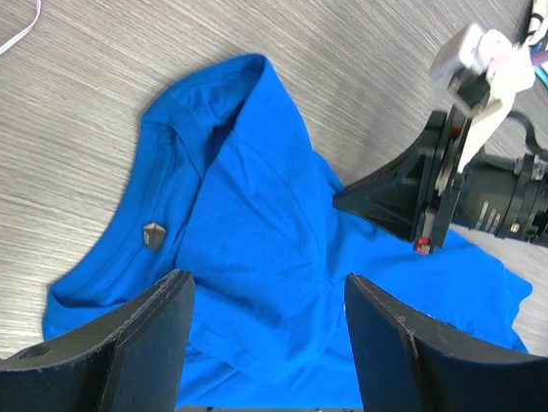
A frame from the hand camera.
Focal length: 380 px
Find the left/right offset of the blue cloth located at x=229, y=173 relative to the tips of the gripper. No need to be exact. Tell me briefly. 28mm left, more or less.
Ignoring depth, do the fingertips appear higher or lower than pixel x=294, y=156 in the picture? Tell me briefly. The fingertips are lower in the picture.
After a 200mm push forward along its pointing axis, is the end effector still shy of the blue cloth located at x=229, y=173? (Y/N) N
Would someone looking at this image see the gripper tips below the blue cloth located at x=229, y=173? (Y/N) Y.
